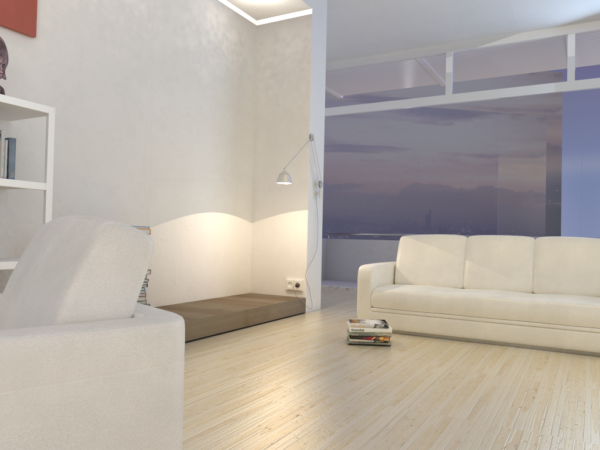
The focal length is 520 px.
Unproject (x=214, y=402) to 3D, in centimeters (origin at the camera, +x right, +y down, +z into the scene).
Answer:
(-41, 86, 250)

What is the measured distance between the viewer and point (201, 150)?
5057 millimetres

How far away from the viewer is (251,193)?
5.82 meters

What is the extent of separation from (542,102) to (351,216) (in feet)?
19.4

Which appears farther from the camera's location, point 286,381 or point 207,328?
point 207,328

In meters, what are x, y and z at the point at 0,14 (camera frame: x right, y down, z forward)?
(-1.89, -1.33, 3.29)

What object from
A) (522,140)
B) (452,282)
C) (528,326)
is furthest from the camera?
(522,140)

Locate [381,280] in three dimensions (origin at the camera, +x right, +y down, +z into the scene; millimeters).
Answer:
(738, 509, 4728)

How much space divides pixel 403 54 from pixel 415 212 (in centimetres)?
544

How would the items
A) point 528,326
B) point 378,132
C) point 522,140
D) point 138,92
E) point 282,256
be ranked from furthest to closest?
point 378,132 > point 522,140 > point 282,256 > point 138,92 > point 528,326

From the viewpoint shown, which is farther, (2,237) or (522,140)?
(522,140)

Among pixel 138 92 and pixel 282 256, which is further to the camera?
pixel 282 256

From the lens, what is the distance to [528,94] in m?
6.86

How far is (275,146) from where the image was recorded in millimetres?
5703

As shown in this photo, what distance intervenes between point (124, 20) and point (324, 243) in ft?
19.2

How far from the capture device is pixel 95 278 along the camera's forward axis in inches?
54.0

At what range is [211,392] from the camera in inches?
105

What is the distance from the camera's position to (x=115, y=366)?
4.16 feet

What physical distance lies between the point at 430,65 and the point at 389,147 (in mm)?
4384

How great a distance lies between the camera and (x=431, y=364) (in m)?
3.37

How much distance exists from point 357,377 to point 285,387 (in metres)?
0.47

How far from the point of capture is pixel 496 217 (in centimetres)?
1291

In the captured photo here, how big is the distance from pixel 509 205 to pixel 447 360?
408cm
